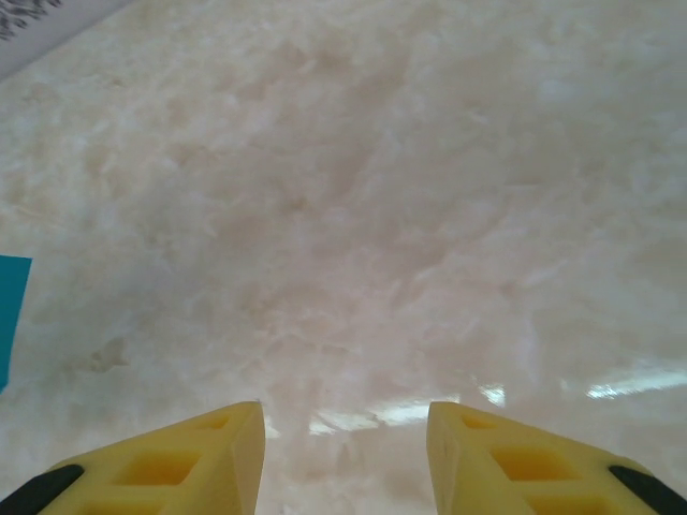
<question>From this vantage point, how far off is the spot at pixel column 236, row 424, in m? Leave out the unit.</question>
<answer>0.078</answer>
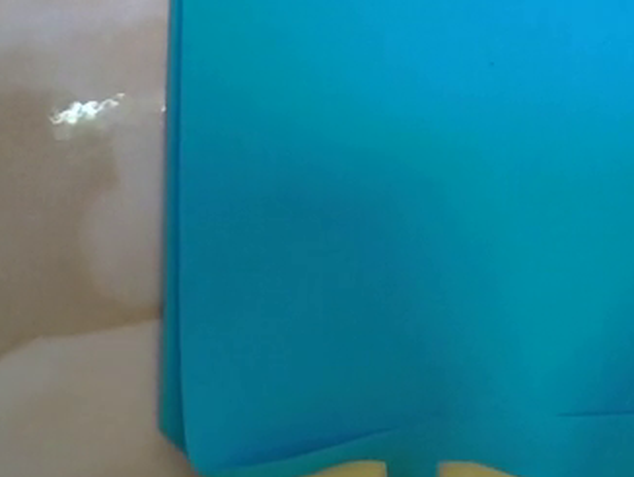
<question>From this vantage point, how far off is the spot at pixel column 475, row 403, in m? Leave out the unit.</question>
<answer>0.100</answer>
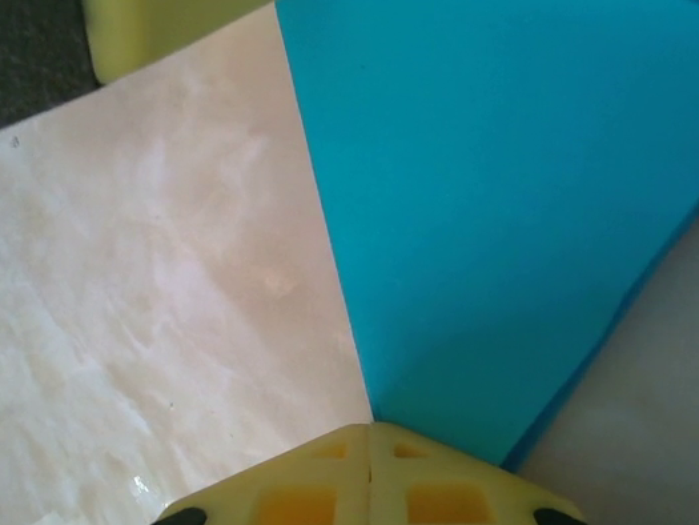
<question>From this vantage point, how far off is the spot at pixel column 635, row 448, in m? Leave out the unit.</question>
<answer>0.068</answer>
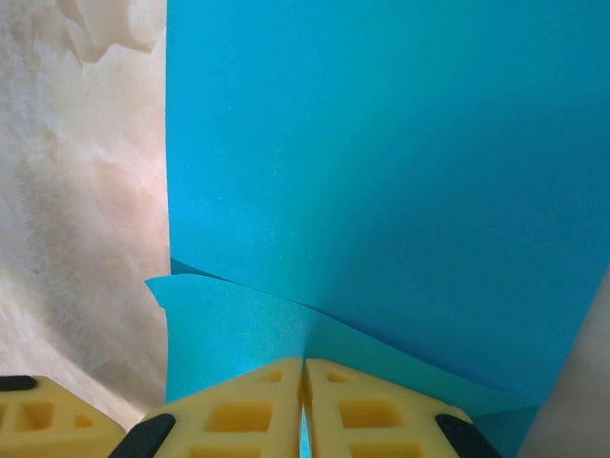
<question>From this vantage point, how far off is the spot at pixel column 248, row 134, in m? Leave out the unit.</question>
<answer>0.085</answer>
